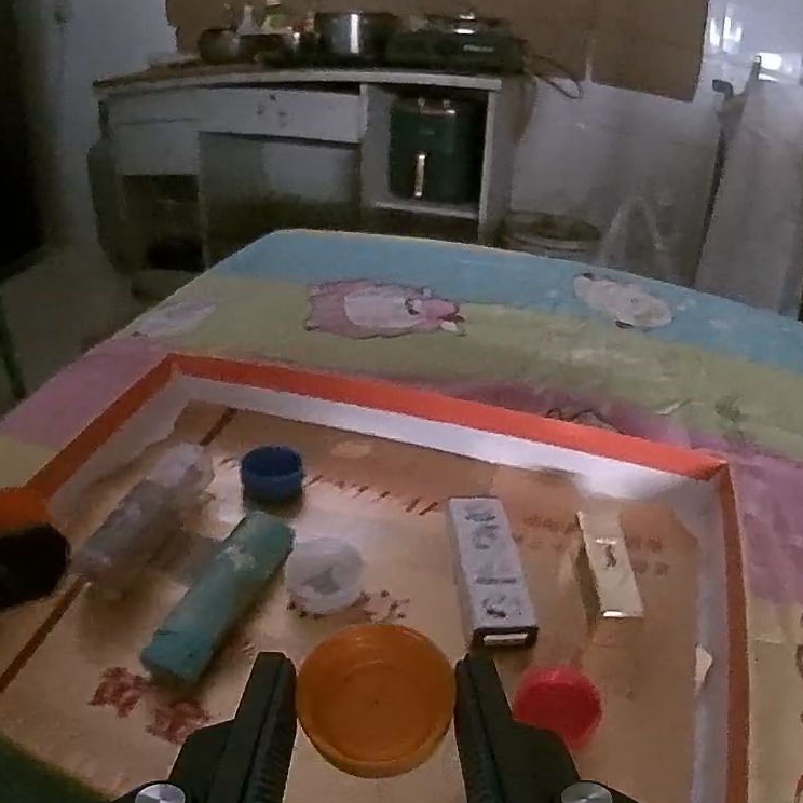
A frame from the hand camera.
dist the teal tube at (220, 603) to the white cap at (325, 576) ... 4.1 centimetres
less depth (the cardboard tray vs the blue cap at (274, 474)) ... the cardboard tray
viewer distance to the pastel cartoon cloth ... 46.1 centimetres
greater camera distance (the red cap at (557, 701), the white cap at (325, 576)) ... the white cap
